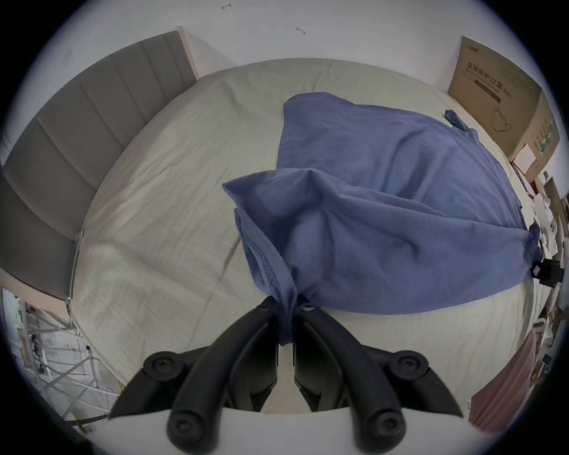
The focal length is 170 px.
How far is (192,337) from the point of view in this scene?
11.7cm

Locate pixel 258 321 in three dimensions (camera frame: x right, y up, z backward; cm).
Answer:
(-1.3, -4.7, -7.6)

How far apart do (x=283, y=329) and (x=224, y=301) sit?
65mm

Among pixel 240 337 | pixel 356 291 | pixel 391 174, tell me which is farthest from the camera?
pixel 391 174

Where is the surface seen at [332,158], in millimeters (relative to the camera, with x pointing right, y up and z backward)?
(57, 82, -183)

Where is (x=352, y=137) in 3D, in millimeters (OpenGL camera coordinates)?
(94, 125, -199)

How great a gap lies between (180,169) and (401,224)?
0.947 ft

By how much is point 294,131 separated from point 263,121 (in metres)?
0.068

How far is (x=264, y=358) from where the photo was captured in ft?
0.224

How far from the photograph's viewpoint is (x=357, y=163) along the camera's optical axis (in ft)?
0.578

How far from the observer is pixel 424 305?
0.354ft

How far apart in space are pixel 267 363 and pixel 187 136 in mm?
363

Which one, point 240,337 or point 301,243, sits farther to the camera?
point 301,243

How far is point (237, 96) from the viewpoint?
322mm

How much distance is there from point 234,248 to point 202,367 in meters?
0.116

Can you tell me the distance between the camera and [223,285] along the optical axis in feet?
0.451

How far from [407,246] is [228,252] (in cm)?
16.5

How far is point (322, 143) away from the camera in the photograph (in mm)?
198

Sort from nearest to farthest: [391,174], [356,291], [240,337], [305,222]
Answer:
[240,337]
[356,291]
[305,222]
[391,174]

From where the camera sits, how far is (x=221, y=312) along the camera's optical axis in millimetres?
127

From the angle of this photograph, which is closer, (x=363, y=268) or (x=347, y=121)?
(x=363, y=268)

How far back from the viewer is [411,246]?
0.124m

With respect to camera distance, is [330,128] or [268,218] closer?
[268,218]
